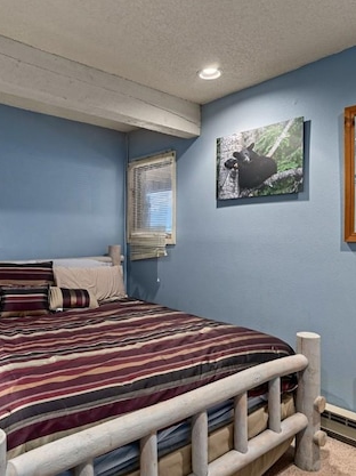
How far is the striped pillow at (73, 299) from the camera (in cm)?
261.7
